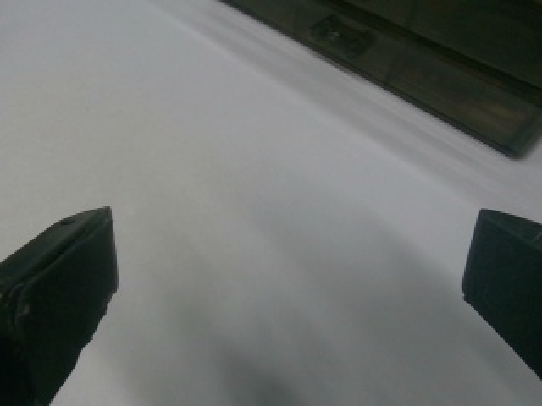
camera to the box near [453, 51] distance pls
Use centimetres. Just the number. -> 18.2
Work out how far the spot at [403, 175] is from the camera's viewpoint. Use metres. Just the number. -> 0.186
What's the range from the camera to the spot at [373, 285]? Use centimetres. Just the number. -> 15.3
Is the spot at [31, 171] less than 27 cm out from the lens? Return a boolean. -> true
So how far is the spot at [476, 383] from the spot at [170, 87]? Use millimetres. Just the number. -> 207
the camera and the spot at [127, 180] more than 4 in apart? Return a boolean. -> true
